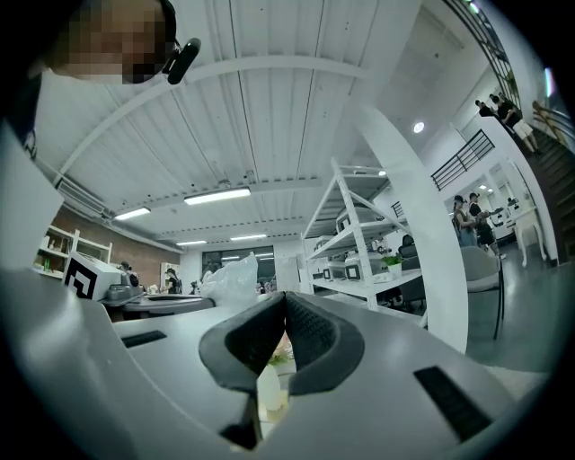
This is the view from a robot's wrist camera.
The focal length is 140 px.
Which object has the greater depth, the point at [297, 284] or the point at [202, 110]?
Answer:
the point at [297, 284]
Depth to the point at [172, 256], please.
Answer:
about 4.36 metres
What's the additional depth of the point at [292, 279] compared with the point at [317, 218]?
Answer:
about 3.11 metres
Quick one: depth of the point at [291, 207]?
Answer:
about 3.56 metres
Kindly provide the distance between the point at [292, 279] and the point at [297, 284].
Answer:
about 0.26 metres
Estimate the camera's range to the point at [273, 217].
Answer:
about 4.05 metres
